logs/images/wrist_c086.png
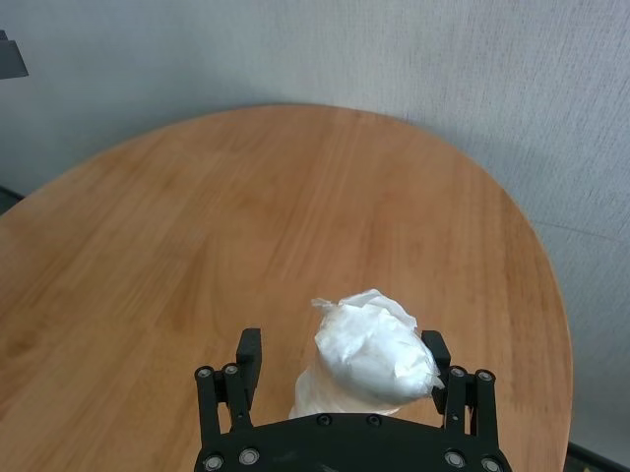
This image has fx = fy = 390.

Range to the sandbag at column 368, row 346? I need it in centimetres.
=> 13.4 cm
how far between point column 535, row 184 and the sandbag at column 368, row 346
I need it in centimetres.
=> 40.8 cm
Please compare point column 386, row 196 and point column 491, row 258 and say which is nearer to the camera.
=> point column 491, row 258
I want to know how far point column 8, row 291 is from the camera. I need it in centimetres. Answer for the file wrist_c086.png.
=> 37.6 cm
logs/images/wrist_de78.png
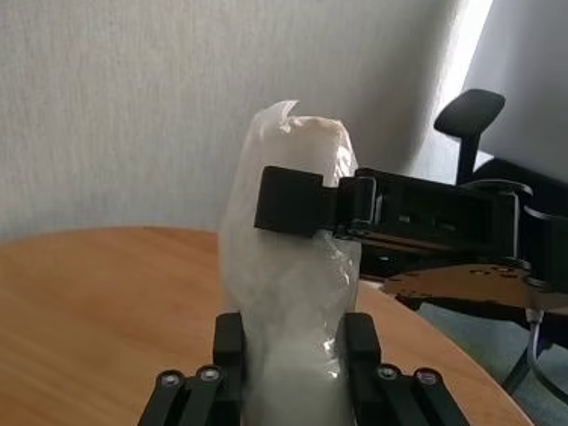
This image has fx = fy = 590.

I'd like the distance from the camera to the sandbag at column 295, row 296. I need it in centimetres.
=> 16.1 cm
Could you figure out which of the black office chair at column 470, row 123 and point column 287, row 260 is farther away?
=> the black office chair at column 470, row 123
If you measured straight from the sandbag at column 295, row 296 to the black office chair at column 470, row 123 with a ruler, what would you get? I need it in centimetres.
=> 104.2 cm
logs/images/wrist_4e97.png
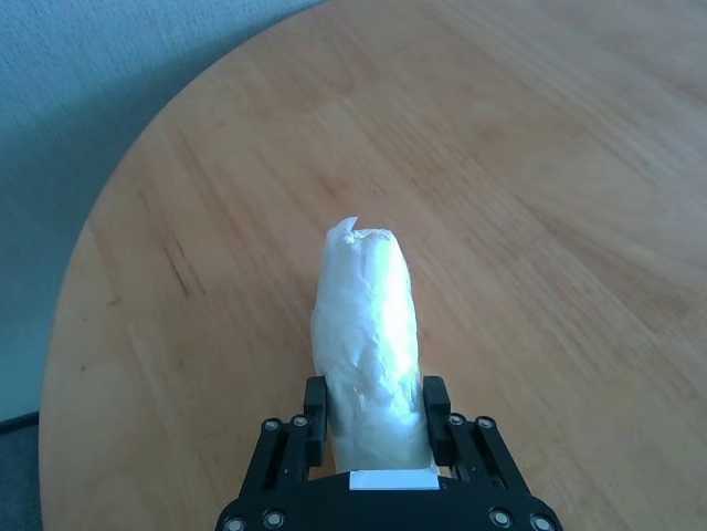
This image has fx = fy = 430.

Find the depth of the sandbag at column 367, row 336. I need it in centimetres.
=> 16.5 cm
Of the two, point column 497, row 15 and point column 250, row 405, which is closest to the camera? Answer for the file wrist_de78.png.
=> point column 250, row 405
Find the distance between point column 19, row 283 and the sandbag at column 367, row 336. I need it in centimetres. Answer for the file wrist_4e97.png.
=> 59.6 cm
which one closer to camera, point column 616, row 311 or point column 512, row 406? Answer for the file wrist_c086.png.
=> point column 512, row 406
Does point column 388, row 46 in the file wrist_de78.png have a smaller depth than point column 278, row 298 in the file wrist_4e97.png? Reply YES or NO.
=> NO
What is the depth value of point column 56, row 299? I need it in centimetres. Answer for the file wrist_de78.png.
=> 47.2 cm
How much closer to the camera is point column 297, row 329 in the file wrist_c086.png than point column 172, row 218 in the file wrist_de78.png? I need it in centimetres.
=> 44.4 cm
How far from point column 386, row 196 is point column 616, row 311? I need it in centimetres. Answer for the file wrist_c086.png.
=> 38.8 cm
